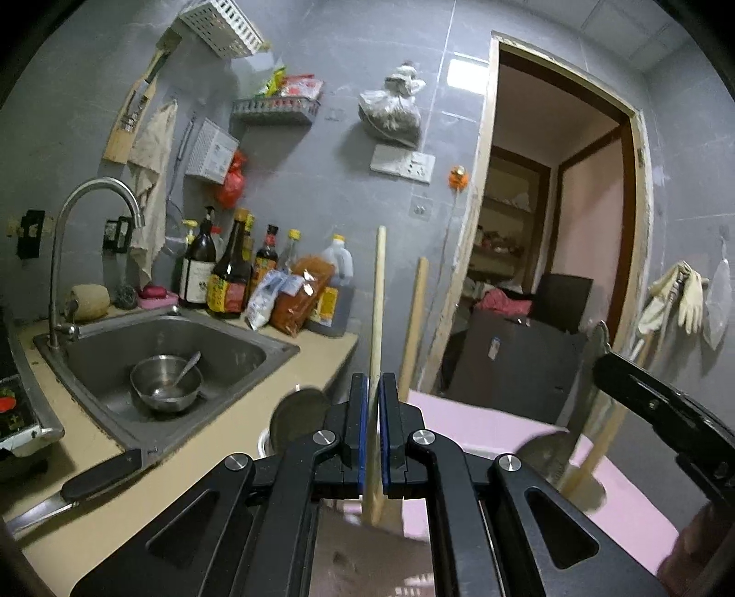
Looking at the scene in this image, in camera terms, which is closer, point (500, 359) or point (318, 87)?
point (318, 87)

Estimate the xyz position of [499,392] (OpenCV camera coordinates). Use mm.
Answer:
(594, 376, 1150)

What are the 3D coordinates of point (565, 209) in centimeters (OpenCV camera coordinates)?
(137.8, -70.7, 153.7)

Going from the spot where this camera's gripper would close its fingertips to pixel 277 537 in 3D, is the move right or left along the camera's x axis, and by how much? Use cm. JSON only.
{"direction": "left", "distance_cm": 1.9}

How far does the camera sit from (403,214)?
739 millimetres

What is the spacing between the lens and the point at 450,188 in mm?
716

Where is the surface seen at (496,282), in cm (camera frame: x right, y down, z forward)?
(94.8, -20.6, 194.7)

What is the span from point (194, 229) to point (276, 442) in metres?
0.764

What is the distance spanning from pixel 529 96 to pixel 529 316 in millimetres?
1516

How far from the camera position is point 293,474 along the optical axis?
0.063 m

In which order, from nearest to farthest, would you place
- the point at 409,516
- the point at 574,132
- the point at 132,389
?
the point at 409,516 < the point at 132,389 < the point at 574,132

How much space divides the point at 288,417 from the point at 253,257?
732mm

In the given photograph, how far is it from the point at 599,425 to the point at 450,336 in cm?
115.3

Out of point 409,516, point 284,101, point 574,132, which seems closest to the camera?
point 409,516

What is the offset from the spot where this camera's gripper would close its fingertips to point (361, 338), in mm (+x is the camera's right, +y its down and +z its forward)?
(-22, 47, 666)

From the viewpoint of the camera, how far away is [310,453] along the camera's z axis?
7.2 cm

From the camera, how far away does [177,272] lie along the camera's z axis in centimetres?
64.5

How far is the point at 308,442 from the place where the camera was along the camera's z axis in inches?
3.03

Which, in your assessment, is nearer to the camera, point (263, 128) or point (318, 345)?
point (318, 345)

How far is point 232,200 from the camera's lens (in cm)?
72.1

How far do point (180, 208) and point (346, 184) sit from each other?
473 mm

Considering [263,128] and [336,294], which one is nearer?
[336,294]

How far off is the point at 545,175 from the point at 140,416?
8.497 ft

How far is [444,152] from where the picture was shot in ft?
2.299

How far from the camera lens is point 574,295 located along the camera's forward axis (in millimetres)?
1168

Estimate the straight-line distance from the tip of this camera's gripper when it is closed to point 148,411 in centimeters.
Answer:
52.9

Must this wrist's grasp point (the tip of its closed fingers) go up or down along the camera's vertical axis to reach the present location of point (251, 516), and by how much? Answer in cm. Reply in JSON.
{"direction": "down", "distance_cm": 2.1}
